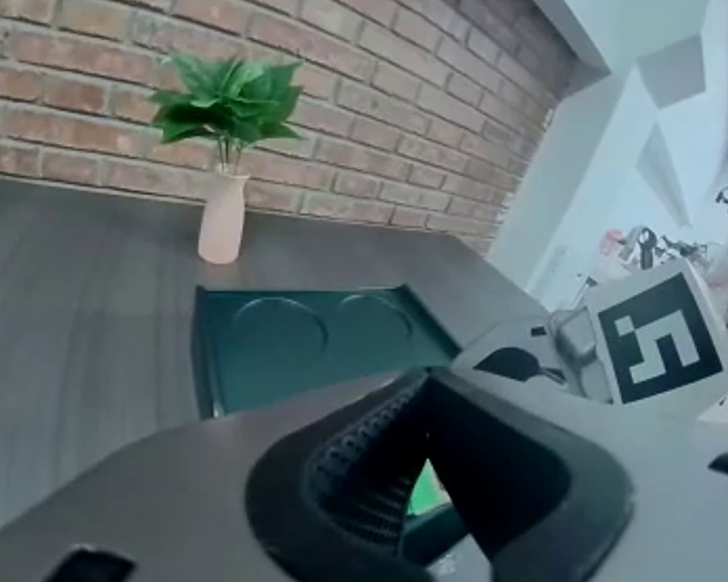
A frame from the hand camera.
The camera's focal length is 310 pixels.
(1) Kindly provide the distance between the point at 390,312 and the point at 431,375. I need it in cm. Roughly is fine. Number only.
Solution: 26
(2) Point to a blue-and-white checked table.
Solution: Not in this picture.
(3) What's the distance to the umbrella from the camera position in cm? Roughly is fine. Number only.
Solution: Can't see any umbrella.
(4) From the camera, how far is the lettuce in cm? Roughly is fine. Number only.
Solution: Lettuce not visible.
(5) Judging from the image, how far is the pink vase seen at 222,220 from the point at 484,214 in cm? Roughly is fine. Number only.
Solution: 78
